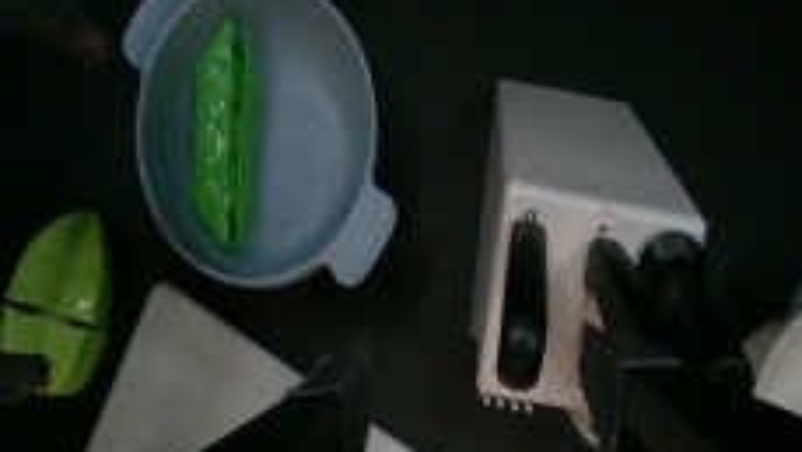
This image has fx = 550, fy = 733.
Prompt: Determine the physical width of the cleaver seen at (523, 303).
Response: 1.1 cm

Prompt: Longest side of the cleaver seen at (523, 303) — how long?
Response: 5.4 cm

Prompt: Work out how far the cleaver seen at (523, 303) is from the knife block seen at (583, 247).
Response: 5.1 cm

